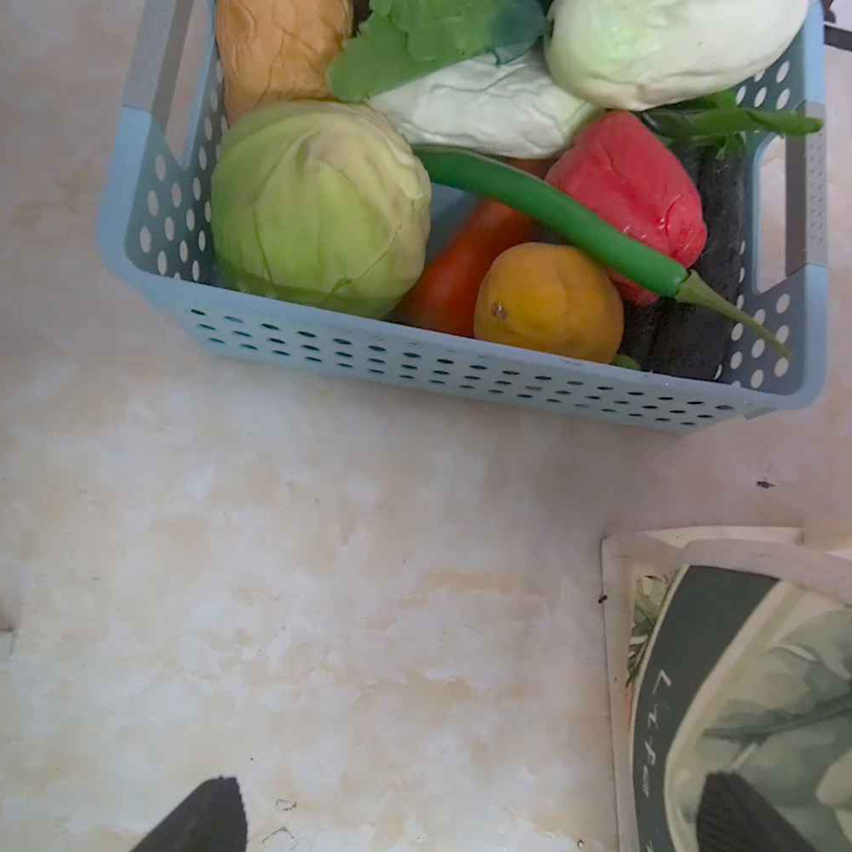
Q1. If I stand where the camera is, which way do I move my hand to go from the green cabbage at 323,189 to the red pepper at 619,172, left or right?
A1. Right.

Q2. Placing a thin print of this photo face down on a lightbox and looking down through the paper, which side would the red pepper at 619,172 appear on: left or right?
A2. Left.

